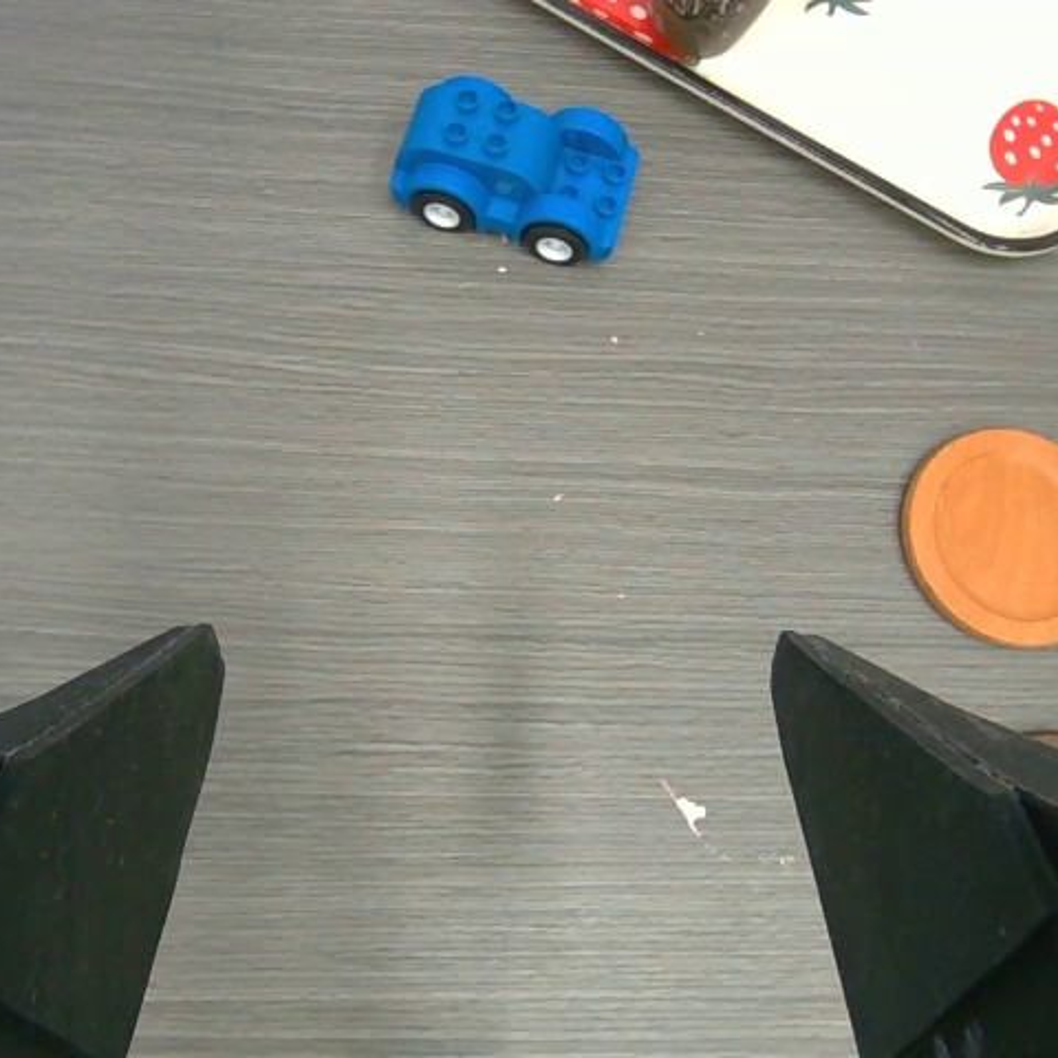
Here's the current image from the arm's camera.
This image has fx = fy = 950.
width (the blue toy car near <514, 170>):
4.9 centimeters
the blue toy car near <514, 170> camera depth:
37.0 centimeters
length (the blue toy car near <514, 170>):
9.2 centimeters
